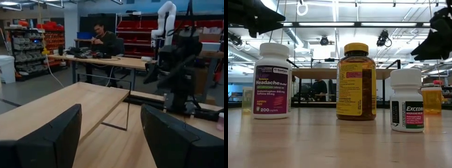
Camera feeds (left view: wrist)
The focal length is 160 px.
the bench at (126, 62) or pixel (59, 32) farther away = pixel (59, 32)
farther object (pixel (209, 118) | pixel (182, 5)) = pixel (182, 5)
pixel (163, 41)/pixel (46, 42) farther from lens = pixel (46, 42)
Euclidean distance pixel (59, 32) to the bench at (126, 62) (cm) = 316
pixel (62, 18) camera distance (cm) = 511
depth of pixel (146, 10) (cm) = 486
